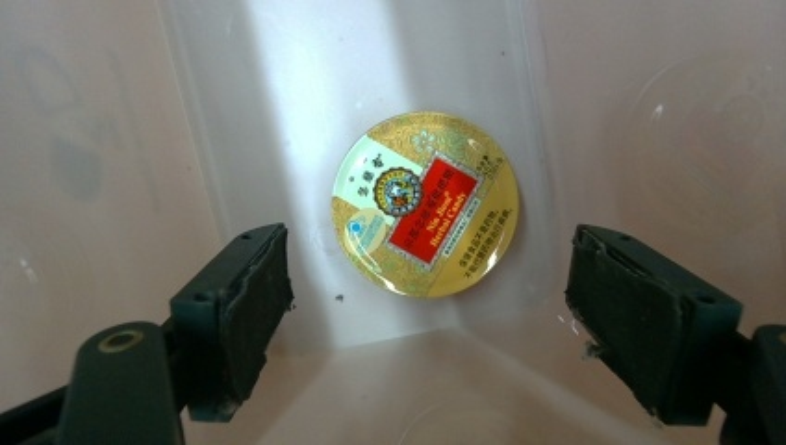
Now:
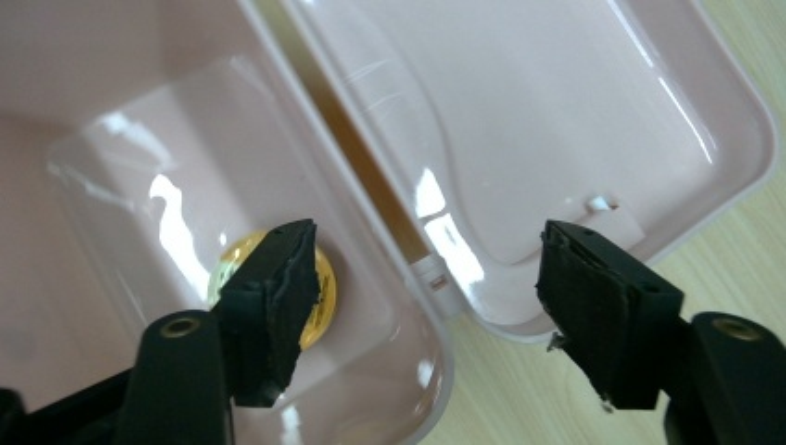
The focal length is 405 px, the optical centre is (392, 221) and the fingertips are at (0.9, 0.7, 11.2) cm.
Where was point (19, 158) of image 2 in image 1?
out of view
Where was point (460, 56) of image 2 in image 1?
out of view
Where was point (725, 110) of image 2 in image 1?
out of view
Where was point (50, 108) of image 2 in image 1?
out of view
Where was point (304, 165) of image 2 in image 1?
[512, 37]
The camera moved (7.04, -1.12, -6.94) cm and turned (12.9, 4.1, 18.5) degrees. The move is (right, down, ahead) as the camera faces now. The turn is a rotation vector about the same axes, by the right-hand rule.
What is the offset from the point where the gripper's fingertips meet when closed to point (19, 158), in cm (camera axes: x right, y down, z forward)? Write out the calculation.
Same point in image 1: out of view, so can't triangulate
Estimated depth ~ 22.0 cm
Right of the camera ~ -20.5 cm
Down from the camera ~ -3.5 cm
From the fingertips = (right, down, depth) - fingertips = (-20.5, -3.5, 22.0) - (0.9, 0.7, 11.2) = (-21.4, -4.2, 10.8) cm
Between the fingers? no
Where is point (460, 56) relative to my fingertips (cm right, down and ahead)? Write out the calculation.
Same point in image 1: out of view, so can't triangulate
Estimated depth ~ 16.8 cm
Right of the camera = (x - centre x) * depth / focal length = (460 - 392) * 16.8 / 405 = 2.8 cm
Down from the camera = (y - centre y) * depth / focal length = (56 - 221) * 16.8 / 405 = -6.8 cm
From the fingertips = (right, down, depth) - fingertips = (2.8, -6.8, 16.8) - (0.9, 0.7, 11.2) = (1.9, -7.5, 5.6) cm
Between the fingers? no
